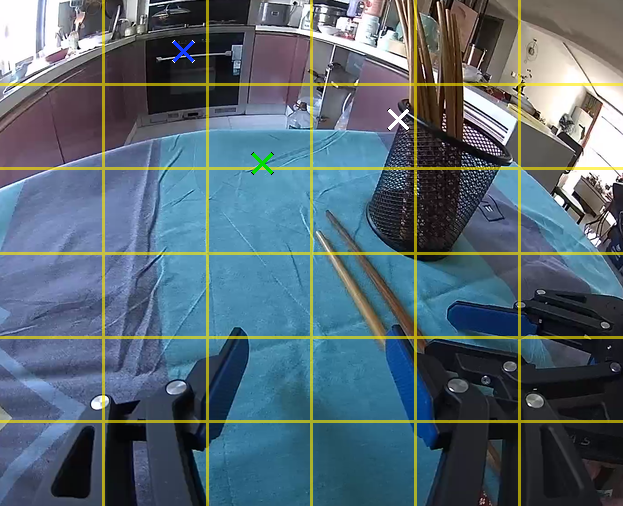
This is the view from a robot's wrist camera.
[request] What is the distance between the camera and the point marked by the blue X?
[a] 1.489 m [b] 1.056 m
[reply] a
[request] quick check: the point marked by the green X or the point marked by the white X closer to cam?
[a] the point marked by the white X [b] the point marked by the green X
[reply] b
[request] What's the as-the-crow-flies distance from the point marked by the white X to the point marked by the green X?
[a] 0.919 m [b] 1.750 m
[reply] a
